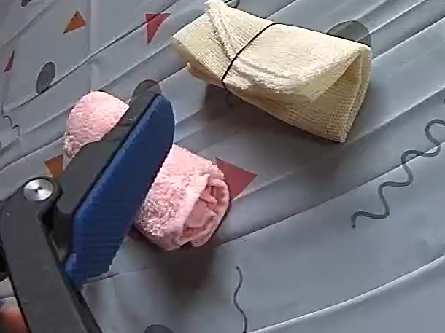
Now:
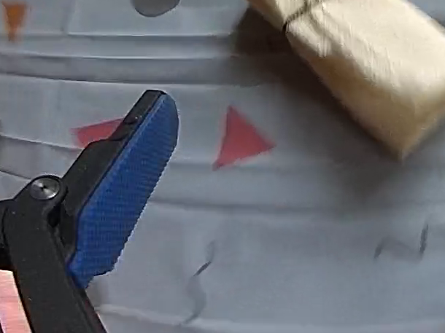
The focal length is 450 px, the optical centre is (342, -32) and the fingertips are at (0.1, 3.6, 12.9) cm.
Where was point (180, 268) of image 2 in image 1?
[224, 297]
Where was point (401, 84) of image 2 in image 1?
[301, 85]
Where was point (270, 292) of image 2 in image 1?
[288, 288]
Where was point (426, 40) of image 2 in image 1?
[317, 45]
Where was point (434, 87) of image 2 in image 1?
[325, 77]
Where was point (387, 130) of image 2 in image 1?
[322, 125]
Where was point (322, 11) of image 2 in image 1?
[239, 60]
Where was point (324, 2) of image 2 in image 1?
[240, 53]
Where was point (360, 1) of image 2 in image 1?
[265, 41]
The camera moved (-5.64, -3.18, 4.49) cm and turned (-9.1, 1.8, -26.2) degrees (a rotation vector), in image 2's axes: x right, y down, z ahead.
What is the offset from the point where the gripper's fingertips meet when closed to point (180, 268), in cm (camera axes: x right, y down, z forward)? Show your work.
Match in image 1: (224, 297)
Lens distortion: large, but it mostly cancels out here
With the camera's turn undone = (224, 297) rotated by (9.1, -1.8, 26.2) degrees = (111, 124)
Shift in y = 124 - 268 = -144 px
Pixels from centre = 124 - (-32) = 156 px
Depth = (focal length * move down - pixels from centre * move ahead) / shift = (450 * (-3.18) - 156 * 4.49) / (-144) = (-1431 - 700.44) / (-144) = -2131.44 / (-144) = 14.8 cm
Right of the camera ≈ -6.8 cm
Down from the camera ≈ 12.6 cm
Offset = (right, down, depth) - fingertips = (-6.8, 12.6, 14.8) - (0.1, 3.6, 12.9) = (-6.9, 9.0, 1.9) cm
Between the fingers? no
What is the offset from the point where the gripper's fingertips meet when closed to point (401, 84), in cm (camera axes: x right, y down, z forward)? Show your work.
Match in image 1: (301, 85)
Lens distortion: small
With the camera's turn undone = (301, 85) rotated by (9.1, -1.8, 26.2) degrees = (258, -18)
Shift in x = 258 - 401 = -143 px
Pixels from centre = 258 - 342 = -84 px
Depth = (focal length * move right - pixels from centre * move ahead) / shift = (450 * (-5.64) - (-84) * 4.49) / (-143) = (-2538 - (-377.16)) / (-143) = -2160.84 / (-143) = 15.1 cm
Right of the camera = (x - centre x) * depth / focal length = (401 - 342) * 15.1 / 450 = 2.0 cm
Down from the camera = (y - centre y) * depth / focal length = (84 - (-32)) * 15.1 / 450 = 3.9 cm
Offset = (right, down, depth) - fingertips = (2.0, 3.9, 15.1) - (0.1, 3.6, 12.9) = (1.9, 0.3, 2.2) cm
Between the fingers? no
